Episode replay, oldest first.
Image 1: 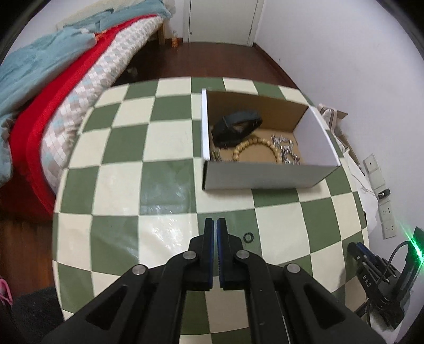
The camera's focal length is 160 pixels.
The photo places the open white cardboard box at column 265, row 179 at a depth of 19.6 cm.
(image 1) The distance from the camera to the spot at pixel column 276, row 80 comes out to 124.5 cm.
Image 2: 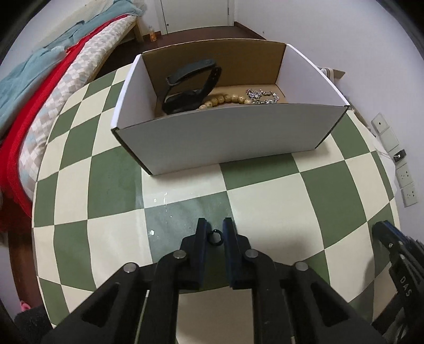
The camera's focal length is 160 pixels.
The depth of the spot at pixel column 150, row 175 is 14.8 cm.
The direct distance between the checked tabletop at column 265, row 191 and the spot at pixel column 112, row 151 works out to 17.4 cm.
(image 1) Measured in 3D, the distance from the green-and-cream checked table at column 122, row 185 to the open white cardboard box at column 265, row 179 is 19.4 cm.
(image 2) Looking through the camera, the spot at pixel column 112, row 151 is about 16.4 cm away.
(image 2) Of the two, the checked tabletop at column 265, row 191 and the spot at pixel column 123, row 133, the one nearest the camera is the spot at pixel column 123, row 133.
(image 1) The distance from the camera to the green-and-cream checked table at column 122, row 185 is 20.4 cm.
